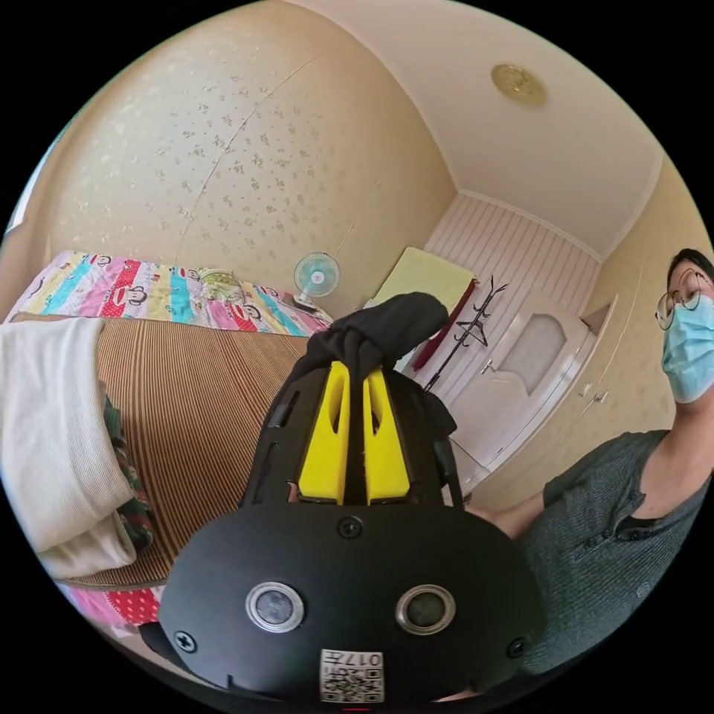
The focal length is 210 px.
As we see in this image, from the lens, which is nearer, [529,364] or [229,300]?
[229,300]

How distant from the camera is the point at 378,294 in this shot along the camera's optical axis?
282.7 centimetres

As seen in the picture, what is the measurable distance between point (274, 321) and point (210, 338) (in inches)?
21.00

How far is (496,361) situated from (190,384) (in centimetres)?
285.8

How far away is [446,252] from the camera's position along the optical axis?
2604 millimetres

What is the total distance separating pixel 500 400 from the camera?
229.1 centimetres

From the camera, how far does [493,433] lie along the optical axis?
2.345 meters

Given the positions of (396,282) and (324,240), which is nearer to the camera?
(324,240)

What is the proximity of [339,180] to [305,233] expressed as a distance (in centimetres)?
62.1

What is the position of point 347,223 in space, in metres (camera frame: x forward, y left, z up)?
(1.877, 0.137, 1.451)

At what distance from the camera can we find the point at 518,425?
215.3cm

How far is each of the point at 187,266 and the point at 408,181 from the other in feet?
8.250

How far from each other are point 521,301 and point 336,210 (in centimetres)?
238.7

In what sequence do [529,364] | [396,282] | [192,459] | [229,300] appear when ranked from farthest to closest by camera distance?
1. [396,282]
2. [529,364]
3. [229,300]
4. [192,459]

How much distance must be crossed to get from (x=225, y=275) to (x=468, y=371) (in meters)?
2.784

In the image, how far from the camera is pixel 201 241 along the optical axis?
112.4cm

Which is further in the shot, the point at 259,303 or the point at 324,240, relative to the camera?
the point at 324,240

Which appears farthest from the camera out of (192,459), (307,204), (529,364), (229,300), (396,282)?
(396,282)

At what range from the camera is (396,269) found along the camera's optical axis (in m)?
2.694

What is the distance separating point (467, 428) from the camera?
8.409ft

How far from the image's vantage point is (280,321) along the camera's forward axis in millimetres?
1307

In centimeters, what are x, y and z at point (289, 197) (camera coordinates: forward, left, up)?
(136.6, 59.7, 139.6)

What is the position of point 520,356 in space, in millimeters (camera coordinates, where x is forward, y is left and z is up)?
(2137, -1958, 96)
